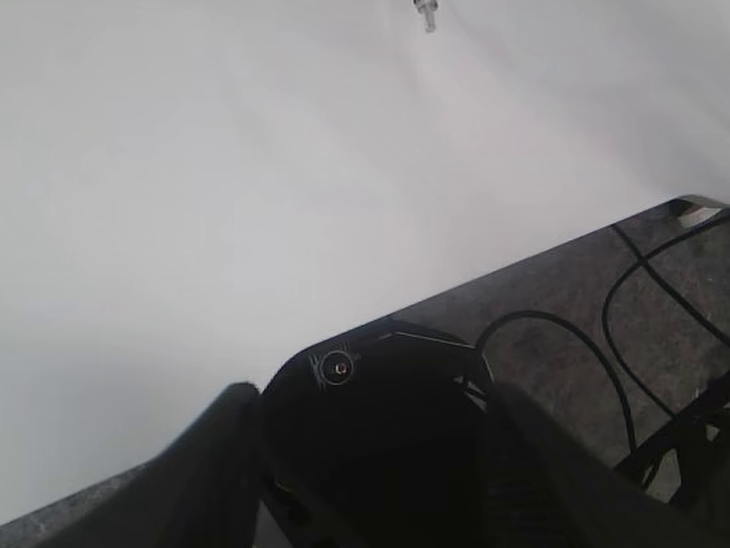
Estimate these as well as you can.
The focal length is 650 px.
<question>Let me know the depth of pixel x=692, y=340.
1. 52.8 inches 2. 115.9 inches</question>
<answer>1</answer>
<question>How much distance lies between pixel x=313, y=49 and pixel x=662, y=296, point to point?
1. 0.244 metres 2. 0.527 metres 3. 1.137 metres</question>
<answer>3</answer>
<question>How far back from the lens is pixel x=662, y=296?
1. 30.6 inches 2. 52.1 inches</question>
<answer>2</answer>
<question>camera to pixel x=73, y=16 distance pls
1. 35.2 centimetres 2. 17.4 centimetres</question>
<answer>1</answer>
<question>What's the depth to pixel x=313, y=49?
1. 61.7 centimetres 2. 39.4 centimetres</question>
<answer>2</answer>
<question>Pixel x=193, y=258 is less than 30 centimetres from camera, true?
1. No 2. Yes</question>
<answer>1</answer>
